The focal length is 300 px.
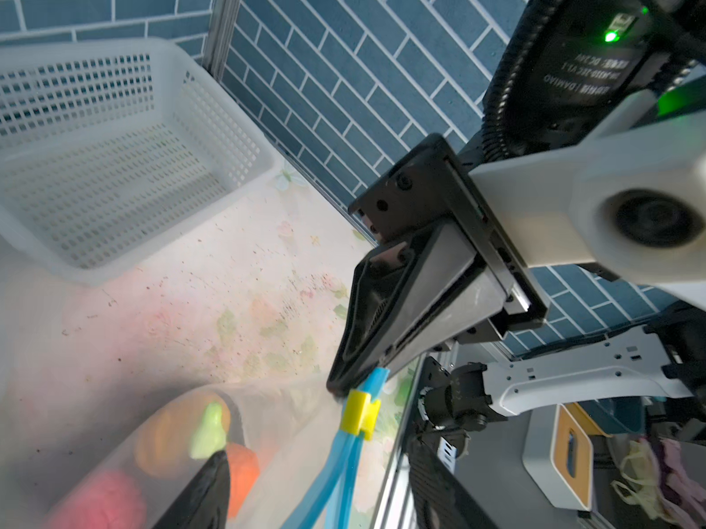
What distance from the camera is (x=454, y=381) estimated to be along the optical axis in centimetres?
50.3

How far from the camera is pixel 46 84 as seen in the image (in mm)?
348

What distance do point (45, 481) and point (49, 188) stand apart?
1.071 ft

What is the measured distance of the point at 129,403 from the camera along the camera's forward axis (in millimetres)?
308

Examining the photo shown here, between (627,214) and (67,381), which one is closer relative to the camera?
(627,214)

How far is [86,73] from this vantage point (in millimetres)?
379

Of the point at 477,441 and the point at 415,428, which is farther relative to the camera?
the point at 477,441

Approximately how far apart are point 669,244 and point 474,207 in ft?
0.204

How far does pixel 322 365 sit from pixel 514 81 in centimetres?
42.3

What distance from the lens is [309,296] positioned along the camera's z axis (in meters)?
0.533

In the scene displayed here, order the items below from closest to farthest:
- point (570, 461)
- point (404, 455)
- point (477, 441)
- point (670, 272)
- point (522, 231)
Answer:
point (670, 272) → point (522, 231) → point (404, 455) → point (477, 441) → point (570, 461)

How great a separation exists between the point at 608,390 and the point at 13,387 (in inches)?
25.75

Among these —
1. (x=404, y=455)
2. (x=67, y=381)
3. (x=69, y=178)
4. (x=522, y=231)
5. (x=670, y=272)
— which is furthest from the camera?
(x=404, y=455)

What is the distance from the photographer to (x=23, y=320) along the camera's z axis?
28.5cm

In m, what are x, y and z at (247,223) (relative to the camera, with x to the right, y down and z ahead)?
(-0.191, -0.067, 0.523)

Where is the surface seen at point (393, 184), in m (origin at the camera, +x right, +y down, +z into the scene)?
(0.018, -0.034, 0.143)

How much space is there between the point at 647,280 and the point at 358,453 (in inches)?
3.71

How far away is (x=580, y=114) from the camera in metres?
0.148

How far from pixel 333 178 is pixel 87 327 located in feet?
1.854

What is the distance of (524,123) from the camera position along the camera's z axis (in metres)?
0.162

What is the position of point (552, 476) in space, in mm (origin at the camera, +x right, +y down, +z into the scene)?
(413, 413, 641)

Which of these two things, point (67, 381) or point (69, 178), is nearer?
point (67, 381)

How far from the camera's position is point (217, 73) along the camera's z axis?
67.7 centimetres
